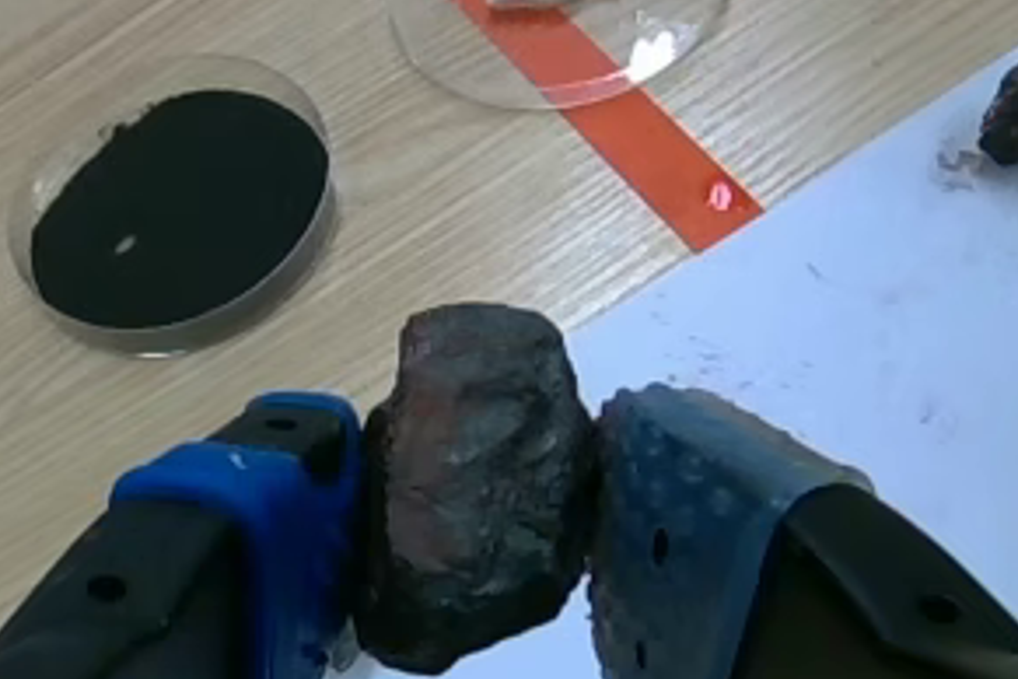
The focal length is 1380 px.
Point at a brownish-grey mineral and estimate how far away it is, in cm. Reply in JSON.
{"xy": [488, 442], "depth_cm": 14.0}
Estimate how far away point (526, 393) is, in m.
0.14
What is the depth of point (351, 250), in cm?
34.7
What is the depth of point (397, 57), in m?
0.37
